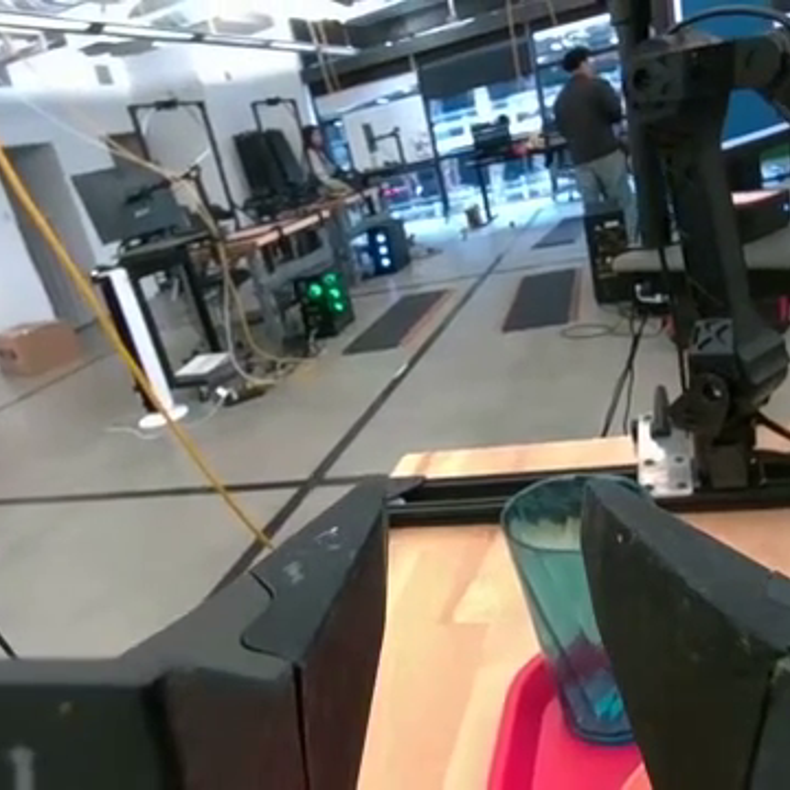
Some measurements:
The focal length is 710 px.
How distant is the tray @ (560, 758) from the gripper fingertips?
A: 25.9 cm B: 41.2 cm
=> B: 41.2 cm
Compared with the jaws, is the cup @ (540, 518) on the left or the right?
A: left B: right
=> B: right
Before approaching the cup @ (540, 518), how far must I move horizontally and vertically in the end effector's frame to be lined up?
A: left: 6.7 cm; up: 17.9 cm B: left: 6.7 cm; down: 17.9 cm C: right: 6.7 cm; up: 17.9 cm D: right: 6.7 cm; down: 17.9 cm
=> D: right: 6.7 cm; down: 17.9 cm
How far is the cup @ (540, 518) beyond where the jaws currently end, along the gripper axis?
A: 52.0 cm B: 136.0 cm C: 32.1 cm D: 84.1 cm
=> C: 32.1 cm
